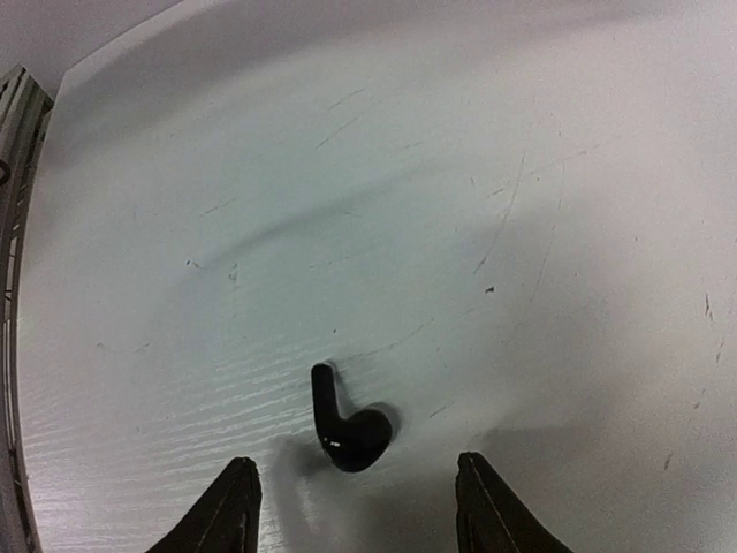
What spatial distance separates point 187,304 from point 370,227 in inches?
2.72

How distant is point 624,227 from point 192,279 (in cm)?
15.1

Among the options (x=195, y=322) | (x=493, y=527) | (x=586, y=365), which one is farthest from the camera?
(x=195, y=322)

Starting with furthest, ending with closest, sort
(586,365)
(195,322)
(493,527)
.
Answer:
(195,322) > (586,365) > (493,527)

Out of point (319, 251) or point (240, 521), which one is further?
point (319, 251)

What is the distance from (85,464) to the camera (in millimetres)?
115

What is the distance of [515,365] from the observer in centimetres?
10.4

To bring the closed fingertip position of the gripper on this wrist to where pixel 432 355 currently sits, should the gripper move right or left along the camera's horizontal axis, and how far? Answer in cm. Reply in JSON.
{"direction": "right", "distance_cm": 2.1}

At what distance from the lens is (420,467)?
0.325 feet

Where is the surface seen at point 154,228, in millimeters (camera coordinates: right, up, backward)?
(-84, 20, -146)

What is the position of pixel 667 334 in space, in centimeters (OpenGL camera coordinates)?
(9.6, -1.8, -9.7)

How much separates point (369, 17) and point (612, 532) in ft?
0.773

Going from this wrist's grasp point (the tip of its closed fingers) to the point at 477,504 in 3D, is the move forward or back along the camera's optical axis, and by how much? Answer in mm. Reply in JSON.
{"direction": "back", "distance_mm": 22}

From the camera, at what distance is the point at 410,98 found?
0.147 meters

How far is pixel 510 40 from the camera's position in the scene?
0.499 ft

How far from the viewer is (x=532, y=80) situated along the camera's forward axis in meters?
0.141

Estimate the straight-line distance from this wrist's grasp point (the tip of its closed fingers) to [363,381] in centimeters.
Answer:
2.8

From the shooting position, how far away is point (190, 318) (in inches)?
5.03

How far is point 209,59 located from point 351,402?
19.2 cm

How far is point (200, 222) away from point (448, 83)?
0.372 ft

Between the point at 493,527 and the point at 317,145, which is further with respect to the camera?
the point at 317,145

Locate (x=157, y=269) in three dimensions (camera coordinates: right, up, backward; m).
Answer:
(-0.078, 0.003, -0.138)

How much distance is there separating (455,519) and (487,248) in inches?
3.16

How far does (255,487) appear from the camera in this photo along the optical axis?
8.8 cm

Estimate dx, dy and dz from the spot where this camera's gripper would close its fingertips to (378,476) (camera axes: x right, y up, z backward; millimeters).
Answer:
(6, -3, -7)

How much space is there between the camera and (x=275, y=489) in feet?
0.337

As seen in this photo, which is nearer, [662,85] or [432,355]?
[432,355]
